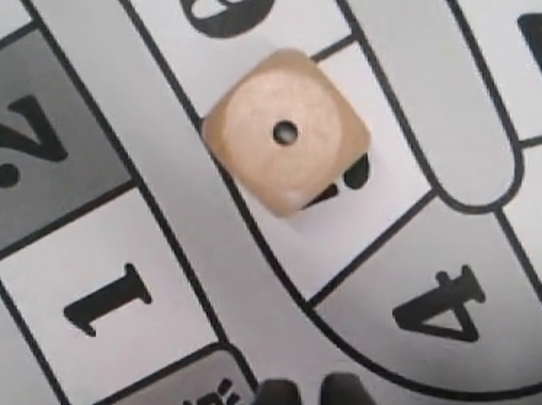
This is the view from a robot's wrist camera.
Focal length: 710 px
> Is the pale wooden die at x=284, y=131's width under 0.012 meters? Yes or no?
no
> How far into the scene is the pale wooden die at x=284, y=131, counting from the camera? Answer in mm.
152 millimeters
